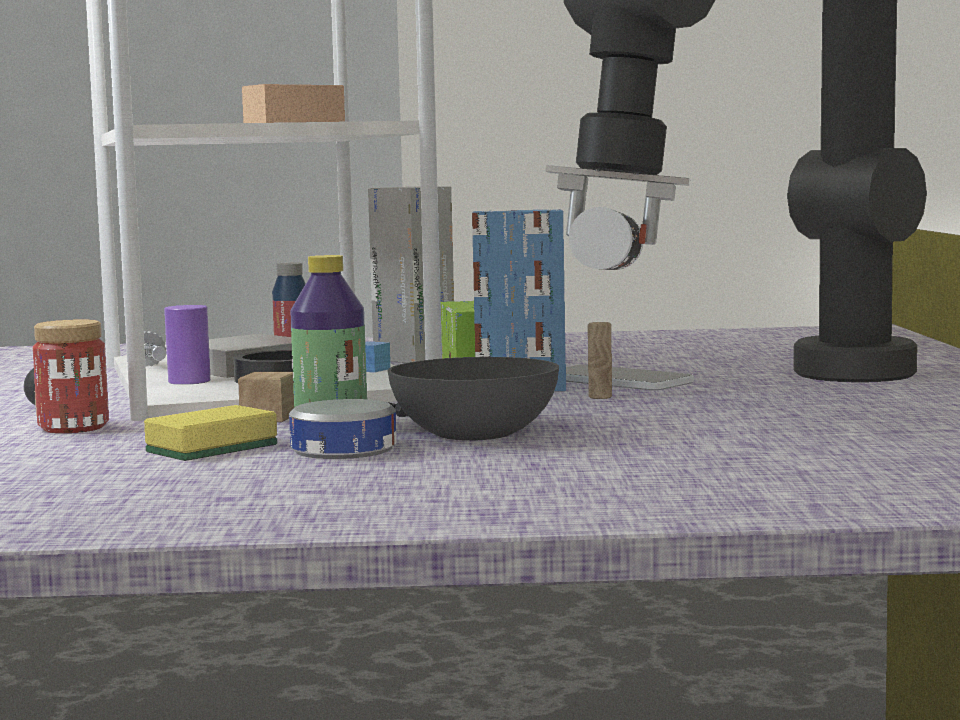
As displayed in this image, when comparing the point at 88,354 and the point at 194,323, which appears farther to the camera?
the point at 194,323

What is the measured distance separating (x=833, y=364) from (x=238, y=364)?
1.951 feet

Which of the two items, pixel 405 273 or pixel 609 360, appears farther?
pixel 405 273

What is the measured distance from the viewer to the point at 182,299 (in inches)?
232.80

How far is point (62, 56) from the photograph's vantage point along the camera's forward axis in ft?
17.594

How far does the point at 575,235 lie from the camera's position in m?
1.257

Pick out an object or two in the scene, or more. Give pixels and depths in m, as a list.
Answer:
- bottle (328, 336): 1.272 m
- jar (70, 376): 1.303 m

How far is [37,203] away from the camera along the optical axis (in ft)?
17.413

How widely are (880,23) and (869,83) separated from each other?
59mm

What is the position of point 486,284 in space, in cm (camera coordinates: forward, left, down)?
(147.1, -0.6, -7.4)

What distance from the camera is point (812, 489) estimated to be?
3.368 feet

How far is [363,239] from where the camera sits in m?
6.823

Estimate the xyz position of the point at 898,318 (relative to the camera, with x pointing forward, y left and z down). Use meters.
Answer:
(1.973, -0.549, -0.054)

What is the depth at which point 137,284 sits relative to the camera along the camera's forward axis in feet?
4.453

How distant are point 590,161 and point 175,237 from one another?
4757 mm

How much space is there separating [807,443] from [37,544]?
23.45 inches

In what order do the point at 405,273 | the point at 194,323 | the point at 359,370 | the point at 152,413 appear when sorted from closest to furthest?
1. the point at 359,370
2. the point at 152,413
3. the point at 194,323
4. the point at 405,273

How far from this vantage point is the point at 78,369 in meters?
1.304
